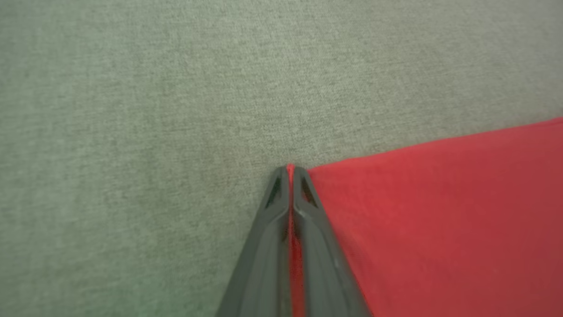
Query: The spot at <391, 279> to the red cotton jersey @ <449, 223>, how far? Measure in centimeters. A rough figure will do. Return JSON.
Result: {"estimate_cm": 4}
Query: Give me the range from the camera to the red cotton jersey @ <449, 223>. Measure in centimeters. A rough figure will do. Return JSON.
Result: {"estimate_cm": 10}
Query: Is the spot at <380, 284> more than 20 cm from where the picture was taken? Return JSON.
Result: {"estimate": false}
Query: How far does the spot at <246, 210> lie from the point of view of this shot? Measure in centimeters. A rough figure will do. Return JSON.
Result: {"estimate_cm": 9}
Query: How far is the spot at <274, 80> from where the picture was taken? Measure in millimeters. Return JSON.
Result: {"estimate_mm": 108}
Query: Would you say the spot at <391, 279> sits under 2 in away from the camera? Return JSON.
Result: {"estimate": false}
